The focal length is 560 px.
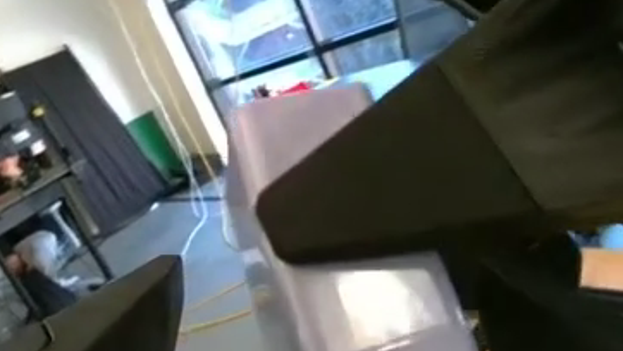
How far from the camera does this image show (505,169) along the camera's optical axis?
0.081m

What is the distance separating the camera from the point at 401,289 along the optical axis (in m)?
0.093

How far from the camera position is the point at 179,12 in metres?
5.451

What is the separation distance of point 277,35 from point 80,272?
2.575 meters

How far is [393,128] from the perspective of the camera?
0.282 feet

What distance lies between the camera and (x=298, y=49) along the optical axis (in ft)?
15.936

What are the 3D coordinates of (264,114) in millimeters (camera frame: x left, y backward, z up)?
(9, -104, 11)

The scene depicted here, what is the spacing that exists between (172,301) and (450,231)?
0.049m

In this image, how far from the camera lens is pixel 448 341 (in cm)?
9.1

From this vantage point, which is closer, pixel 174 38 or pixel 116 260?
pixel 116 260

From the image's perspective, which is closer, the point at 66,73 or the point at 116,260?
the point at 116,260

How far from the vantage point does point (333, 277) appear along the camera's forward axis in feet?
0.308

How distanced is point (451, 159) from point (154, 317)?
52mm

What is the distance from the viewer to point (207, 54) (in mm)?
5484

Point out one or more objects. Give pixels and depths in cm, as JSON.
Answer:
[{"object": "block", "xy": [362, 307], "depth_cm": 9.2}]

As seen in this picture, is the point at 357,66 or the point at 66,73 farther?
the point at 66,73

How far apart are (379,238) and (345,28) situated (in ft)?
14.889

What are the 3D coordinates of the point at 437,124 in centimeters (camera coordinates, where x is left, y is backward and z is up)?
(-1.9, -8.5, 0.8)
